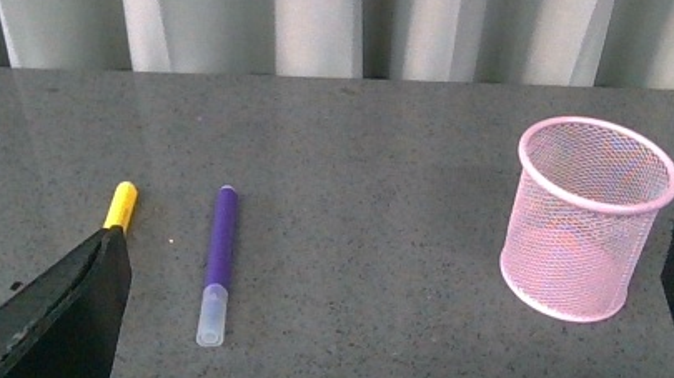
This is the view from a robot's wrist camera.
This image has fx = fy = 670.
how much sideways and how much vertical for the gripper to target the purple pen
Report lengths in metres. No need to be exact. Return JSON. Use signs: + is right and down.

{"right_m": -0.08, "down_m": 0.23}

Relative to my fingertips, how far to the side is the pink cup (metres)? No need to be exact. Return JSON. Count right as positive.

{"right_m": 0.16}

